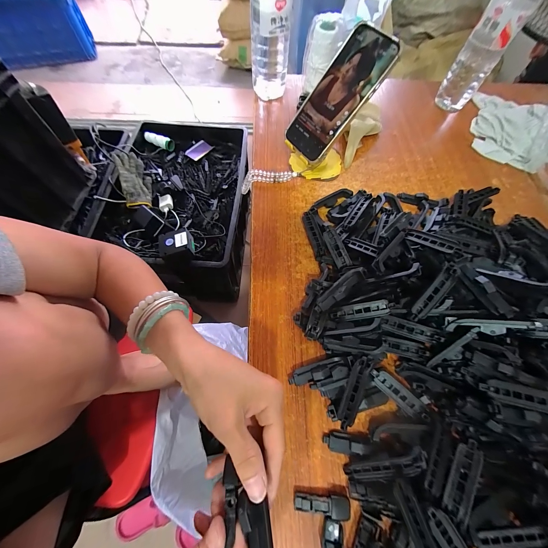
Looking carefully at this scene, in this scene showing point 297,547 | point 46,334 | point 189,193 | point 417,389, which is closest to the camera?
point 46,334

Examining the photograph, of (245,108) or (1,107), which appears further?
(245,108)

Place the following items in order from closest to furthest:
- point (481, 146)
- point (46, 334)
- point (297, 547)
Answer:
point (46, 334) < point (297, 547) < point (481, 146)

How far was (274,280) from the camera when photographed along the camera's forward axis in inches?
12.72

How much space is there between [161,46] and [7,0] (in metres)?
0.806

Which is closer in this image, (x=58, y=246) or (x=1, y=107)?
(x=58, y=246)

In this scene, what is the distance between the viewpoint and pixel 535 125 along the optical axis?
442mm

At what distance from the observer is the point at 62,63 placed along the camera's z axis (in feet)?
5.111

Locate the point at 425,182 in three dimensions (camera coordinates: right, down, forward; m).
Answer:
(0.269, -0.161, 0.419)

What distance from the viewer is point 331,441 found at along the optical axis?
0.242 metres

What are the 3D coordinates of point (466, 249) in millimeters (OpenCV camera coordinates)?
(228, -30, 280)

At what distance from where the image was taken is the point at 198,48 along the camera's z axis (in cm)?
179.6

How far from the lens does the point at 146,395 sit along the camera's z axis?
421 mm

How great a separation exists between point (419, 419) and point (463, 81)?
2.002 ft

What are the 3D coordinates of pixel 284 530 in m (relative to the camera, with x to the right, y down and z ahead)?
(0.009, 0.235, 0.217)

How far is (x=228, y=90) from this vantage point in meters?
1.447

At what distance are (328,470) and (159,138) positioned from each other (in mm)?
1073

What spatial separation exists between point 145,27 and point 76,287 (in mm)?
2785

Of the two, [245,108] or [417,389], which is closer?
[417,389]

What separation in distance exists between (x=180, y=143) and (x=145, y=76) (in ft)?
3.669

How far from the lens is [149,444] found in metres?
0.402

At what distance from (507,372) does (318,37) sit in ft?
1.911

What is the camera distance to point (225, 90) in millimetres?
1451
